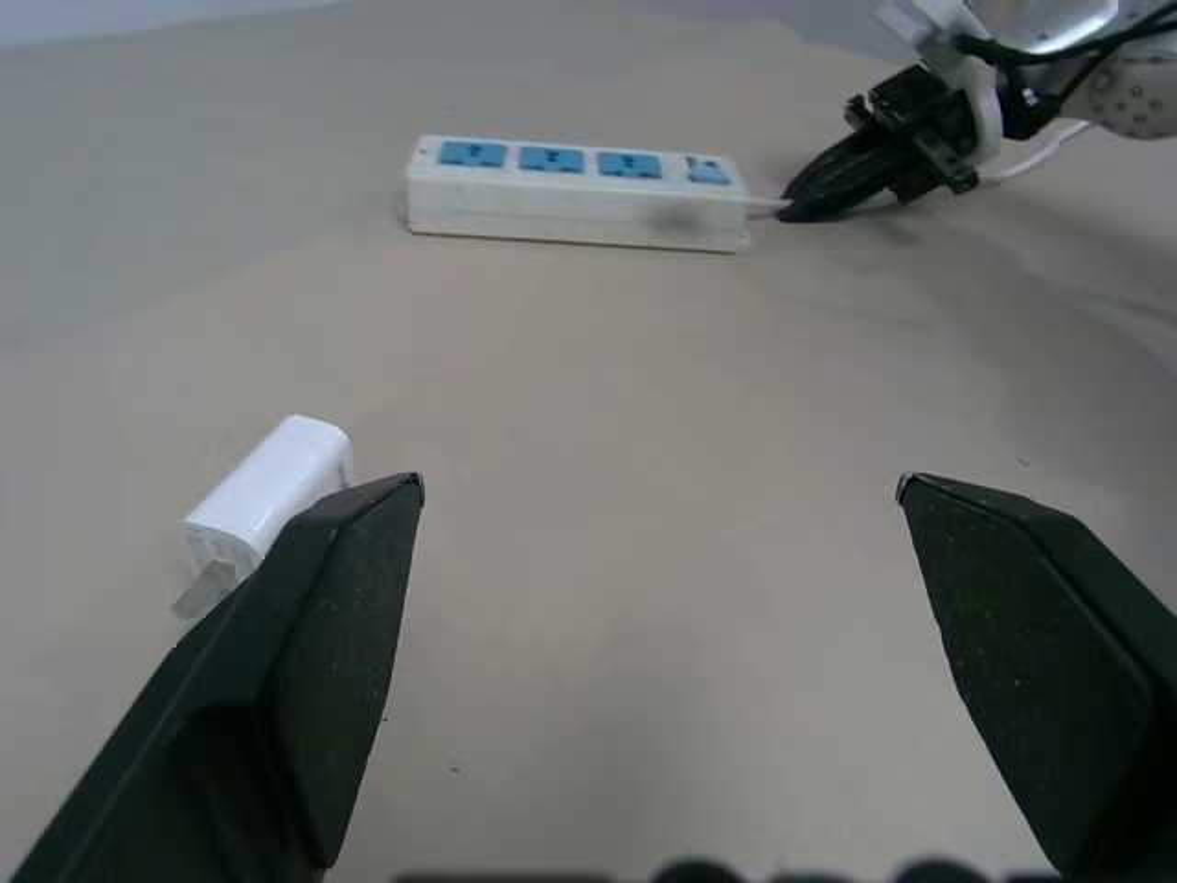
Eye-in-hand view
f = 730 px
> Would you need to add to the white charger's x-coordinate to reach the centre's x?
yes
> If the camera pans right, does the white charger leave the frame earlier or later than whatever is at the centre right now?
earlier
> Flicking between left and right images of a stereo camera here, which would appear to jump less: the white charger or the power strip?
the power strip
